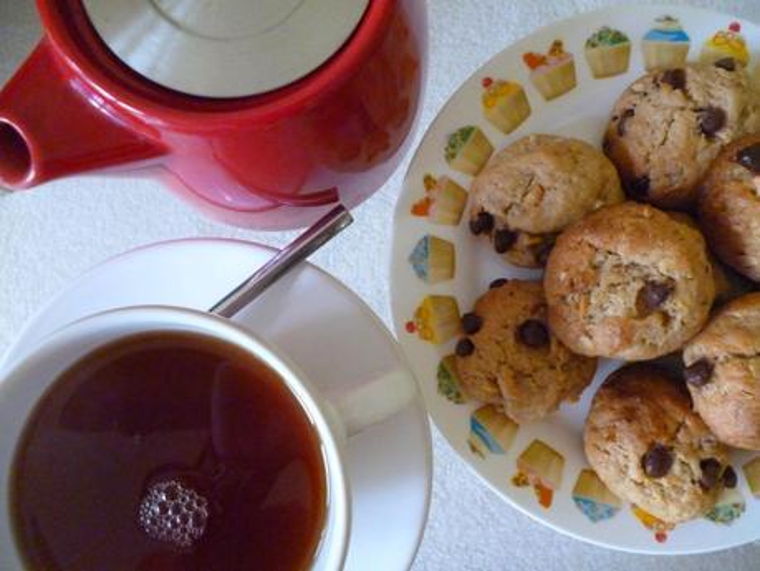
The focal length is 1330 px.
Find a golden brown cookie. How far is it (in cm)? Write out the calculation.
Pixel: (628, 283)
Endpoints: (547, 298), (711, 268)
Size in the image = √((711 - 547)² + (298 - 268)²) = 167 px
Physical size ≈ 5.2 cm
Depth = focal length · physical size / size in the image = 1330 · 5.2 / 167 = 41.4 cm
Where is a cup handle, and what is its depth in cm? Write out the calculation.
Pixel: (373, 401)
Endpoints: (338, 416), (414, 381)
Size in the image = √((414 - 338)² + (416 - 381)²) = 84 px
Physical size ≈ 2.2 cm
Depth = focal length · physical size / size in the image = 1330 · 2.2 / 84 = 34.8 cm
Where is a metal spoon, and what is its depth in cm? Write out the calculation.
Pixel: (283, 262)
Endpoints: (216, 313), (348, 212)
Size in the image = √((348 - 216)² + (313 - 212)²) = 166 px
Physical size ≈ 4.8 cm
Depth = focal length · physical size / size in the image = 1330 · 4.8 / 166 = 38.5 cm
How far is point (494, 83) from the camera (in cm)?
43.7
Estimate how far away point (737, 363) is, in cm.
41.0
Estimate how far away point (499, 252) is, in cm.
43.4
